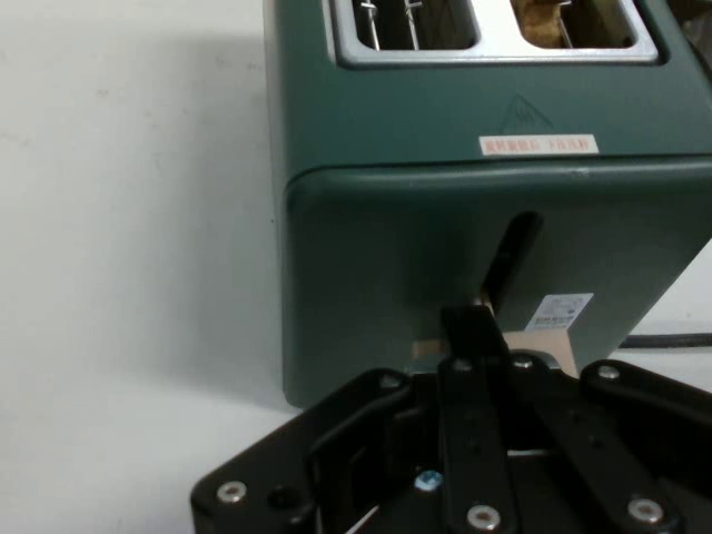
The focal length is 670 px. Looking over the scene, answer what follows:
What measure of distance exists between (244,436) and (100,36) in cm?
27.5

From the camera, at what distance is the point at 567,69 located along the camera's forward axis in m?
0.193

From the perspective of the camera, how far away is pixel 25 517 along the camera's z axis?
0.900 ft

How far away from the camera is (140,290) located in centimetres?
33.3

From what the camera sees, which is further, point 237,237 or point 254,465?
point 237,237

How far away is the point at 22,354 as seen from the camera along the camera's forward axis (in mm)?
311

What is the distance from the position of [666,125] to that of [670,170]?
1.5cm

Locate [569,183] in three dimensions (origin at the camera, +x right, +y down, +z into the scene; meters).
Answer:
(0.054, -0.021, 0.174)

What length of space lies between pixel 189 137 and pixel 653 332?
0.273 m

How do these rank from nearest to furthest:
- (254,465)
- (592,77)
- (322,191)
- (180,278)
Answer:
(254,465)
(322,191)
(592,77)
(180,278)

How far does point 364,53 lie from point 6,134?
0.897 ft

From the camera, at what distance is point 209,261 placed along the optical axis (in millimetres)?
346

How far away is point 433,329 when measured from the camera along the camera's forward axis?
0.226 metres

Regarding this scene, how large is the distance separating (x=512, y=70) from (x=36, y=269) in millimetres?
254

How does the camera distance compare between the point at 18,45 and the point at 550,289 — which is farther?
the point at 18,45

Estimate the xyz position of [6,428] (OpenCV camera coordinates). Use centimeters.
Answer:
(-15.1, 7.0, 29.3)

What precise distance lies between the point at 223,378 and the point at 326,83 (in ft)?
0.572

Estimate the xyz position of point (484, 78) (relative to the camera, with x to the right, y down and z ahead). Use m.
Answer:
(0.035, -0.052, 0.188)

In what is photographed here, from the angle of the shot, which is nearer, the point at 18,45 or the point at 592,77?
the point at 592,77

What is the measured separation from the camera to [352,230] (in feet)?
0.578

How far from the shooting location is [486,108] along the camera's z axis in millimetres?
182

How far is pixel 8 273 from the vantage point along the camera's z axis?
1.089ft

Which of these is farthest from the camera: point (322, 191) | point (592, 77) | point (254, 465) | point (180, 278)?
point (180, 278)
